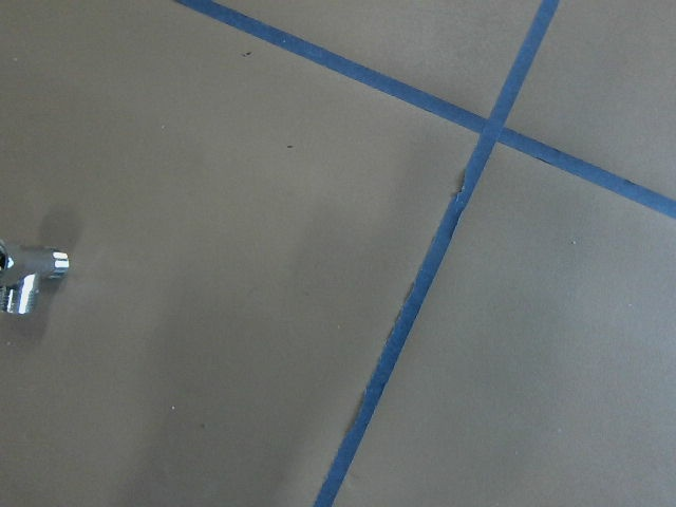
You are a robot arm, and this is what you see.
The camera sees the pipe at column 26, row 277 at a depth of 27cm.
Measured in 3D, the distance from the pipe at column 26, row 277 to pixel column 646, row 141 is 37cm.
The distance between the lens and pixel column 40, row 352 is 30cm.
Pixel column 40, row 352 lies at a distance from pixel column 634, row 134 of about 39cm.
